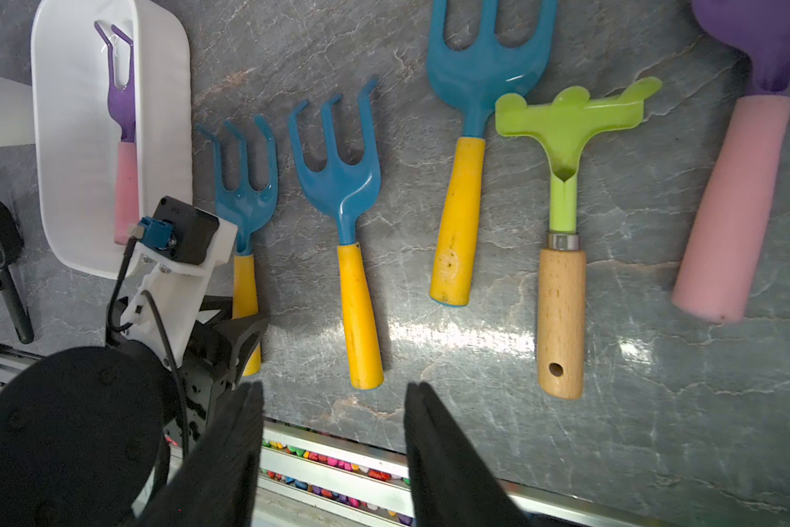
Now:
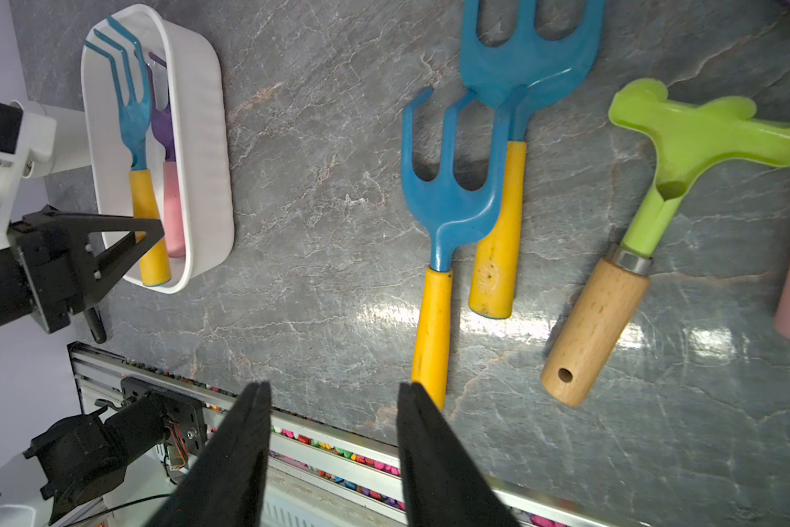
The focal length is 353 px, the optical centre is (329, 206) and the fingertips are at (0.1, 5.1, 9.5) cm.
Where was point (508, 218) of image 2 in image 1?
[468, 207]
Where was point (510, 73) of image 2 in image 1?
[471, 75]
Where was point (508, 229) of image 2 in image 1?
[466, 219]
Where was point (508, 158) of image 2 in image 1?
[459, 152]
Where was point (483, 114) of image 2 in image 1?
[449, 110]
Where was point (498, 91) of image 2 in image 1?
[459, 91]
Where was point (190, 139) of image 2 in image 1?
[153, 121]
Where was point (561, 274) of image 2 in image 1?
[514, 262]
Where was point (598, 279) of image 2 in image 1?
[545, 264]
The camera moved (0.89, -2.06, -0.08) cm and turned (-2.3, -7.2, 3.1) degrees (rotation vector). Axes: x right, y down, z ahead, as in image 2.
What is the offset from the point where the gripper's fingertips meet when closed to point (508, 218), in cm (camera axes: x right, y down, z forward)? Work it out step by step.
Same point in image 1: (468, 207)
Lens distortion: small
With the camera's turn undone = (468, 207) rotated by (2.3, 7.2, -3.1) degrees = (522, 183)
Disparity in y = 183 − 218 = -35 px
Pixels from centre = 183 − 206 = -23 px
Depth = (focal length × move down − pixels from centre × move ahead) / disparity = (353 × (-2.06) − (-23) × (-0.08)) / (-35) = (-727.18 − 1.84) / (-35) = -729.02 / (-35) = 20.8 cm
Right of the camera = (x − centre x) × depth / focal length = (508 − 329) × 20.8 / 353 = 10.5 cm
Down from the camera = (y − centre y) × depth / focal length = (218 − 206) × 20.8 / 353 = 0.7 cm
Offset = (right, down, depth) − fingertips = (10.5, 0.7, 20.8) − (0.1, 5.1, 9.5) = (10.4, -4.4, 11.3) cm
Between the fingers? no
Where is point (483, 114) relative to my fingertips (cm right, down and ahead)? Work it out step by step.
Same point in image 1: (449, 110)
Lens distortion: small
With the camera's turn undone = (449, 110) rotated by (2.3, 7.2, -3.1) degrees = (497, 81)
Disparity in y = 81 − 114 = -33 px
Pixels from centre = 81 − 206 = -125 px
Depth = (focal length × move down − pixels from centre × move ahead) / disparity = (353 × (-2.06) − (-125) × (-0.08)) / (-33) = (-727.18 − 10) / (-33) = -737.18 / (-33) = 22.3 cm
Right of the camera ≈ 9.7 cm
Down from the camera ≈ -5.4 cm
Offset = (right, down, depth) − fingertips = (9.7, -5.4, 22.3) − (0.1, 5.1, 9.5) = (9.6, -10.5, 12.8) cm
Between the fingers? no
